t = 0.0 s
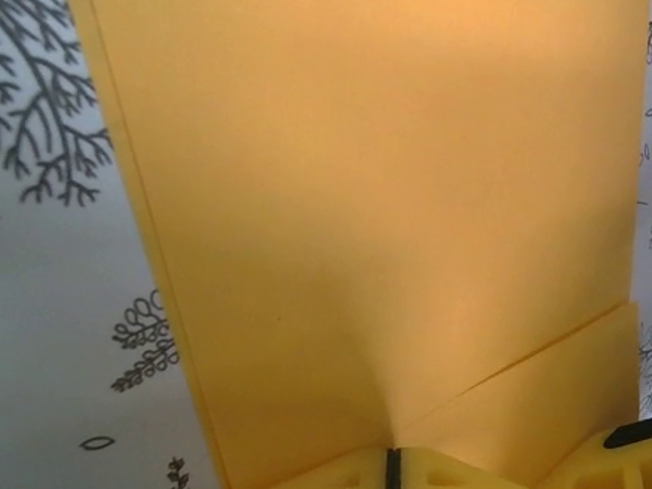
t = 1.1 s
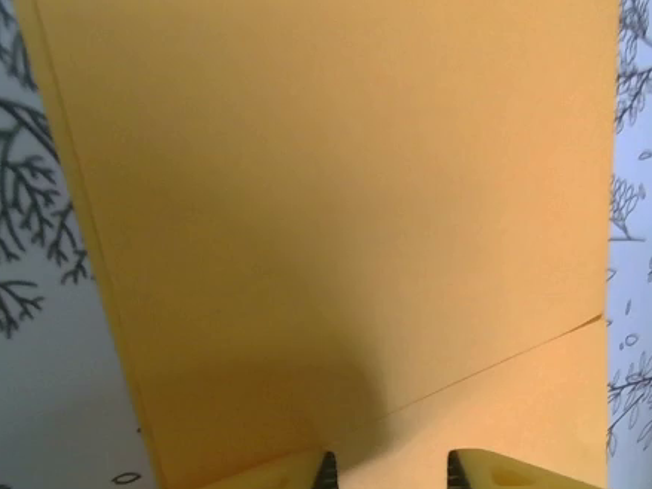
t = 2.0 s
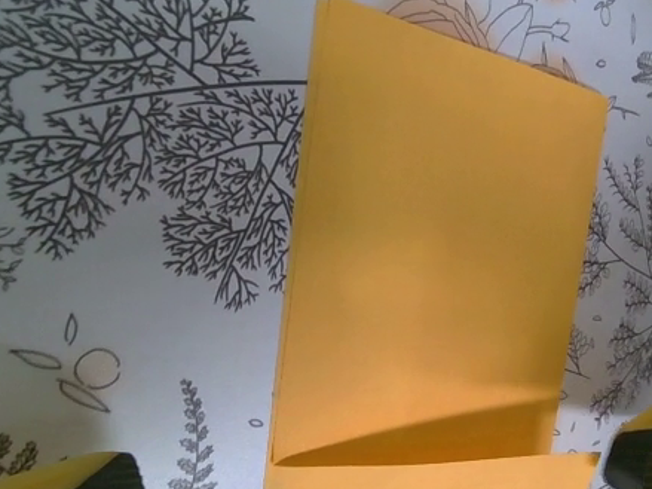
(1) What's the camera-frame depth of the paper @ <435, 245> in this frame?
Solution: The paper @ <435, 245> sits about 5.5 in away.
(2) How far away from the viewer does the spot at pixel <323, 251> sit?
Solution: Looks like 4.9 in.
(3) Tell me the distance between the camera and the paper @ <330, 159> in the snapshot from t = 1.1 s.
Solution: Depth: 3.2 in.
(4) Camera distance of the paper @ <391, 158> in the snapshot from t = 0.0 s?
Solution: Estimated at 3.1 in.
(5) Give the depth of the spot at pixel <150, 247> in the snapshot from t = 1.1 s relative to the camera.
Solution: The spot at pixel <150, 247> in the snapshot from t = 1.1 s sits about 2.9 in away.
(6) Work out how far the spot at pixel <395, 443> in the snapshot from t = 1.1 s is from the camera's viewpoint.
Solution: It's about 3.9 in away.
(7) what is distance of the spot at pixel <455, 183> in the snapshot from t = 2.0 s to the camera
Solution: Depth: 5.5 in.
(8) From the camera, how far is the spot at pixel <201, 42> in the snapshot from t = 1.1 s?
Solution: It's 2.8 in away.
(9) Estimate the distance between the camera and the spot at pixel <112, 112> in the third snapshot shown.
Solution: 3.9 in from the camera.
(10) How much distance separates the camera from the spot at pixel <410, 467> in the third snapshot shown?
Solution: Estimated at 5.6 in.
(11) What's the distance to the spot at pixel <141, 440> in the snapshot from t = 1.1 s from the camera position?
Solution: 3.0 in or so.
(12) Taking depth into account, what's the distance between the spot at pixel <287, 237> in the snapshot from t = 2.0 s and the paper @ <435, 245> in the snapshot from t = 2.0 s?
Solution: Somewhere around 1.6 in.
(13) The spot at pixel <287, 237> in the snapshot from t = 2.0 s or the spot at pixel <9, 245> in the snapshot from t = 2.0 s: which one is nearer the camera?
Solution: Looks like the spot at pixel <9, 245> in the snapshot from t = 2.0 s.
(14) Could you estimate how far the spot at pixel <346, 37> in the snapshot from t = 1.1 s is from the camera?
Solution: Its depth is about 3.1 in.
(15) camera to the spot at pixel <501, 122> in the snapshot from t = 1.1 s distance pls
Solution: I'd say 3.8 in.
